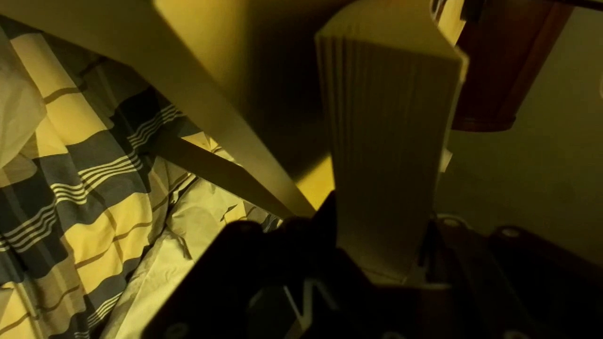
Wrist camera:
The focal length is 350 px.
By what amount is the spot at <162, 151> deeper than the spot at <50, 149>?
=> 20.9 centimeters.
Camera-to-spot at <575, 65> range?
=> 211.8 centimeters.
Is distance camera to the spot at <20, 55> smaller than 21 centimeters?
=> No.
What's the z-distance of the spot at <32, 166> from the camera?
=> 43.6 centimeters.
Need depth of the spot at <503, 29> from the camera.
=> 194.0 centimeters.
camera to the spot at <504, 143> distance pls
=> 261.6 centimeters.
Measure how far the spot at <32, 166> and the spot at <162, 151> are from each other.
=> 24.5 centimeters.
